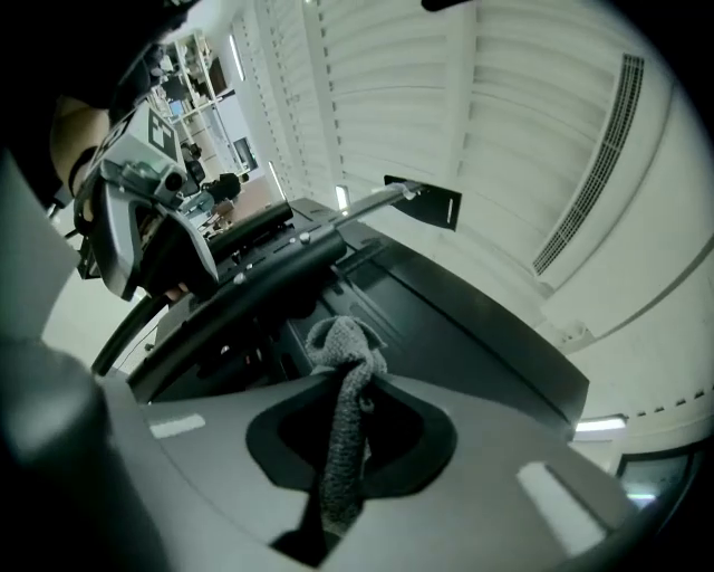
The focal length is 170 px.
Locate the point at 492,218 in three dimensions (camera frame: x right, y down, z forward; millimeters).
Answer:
(1097, -565, 1112)

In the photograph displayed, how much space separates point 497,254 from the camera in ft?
4.09

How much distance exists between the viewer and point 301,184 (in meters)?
3.52

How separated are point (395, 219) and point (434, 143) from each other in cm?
106.3

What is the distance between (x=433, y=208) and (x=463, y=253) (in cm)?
144.1

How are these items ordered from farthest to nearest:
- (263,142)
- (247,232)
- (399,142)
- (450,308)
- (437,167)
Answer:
(263,142) > (399,142) > (437,167) > (247,232) > (450,308)

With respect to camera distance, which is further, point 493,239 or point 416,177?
point 416,177

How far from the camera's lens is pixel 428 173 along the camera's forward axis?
52.70 inches

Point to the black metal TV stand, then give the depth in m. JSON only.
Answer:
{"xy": [269, 267], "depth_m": 0.182}

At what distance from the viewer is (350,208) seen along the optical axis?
1.117ft

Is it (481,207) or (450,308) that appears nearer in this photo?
(450,308)

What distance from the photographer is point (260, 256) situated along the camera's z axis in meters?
0.28

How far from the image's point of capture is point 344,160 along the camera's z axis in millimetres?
2119

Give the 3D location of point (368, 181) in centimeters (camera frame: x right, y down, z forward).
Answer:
(13.5, -141.3, 203.6)

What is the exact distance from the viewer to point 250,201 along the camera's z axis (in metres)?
4.41

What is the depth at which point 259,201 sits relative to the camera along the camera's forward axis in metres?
4.55

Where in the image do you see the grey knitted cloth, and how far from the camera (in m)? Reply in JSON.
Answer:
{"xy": [338, 341], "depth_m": 0.098}

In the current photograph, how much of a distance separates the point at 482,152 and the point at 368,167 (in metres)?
1.37

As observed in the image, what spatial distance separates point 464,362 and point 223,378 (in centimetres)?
35.8
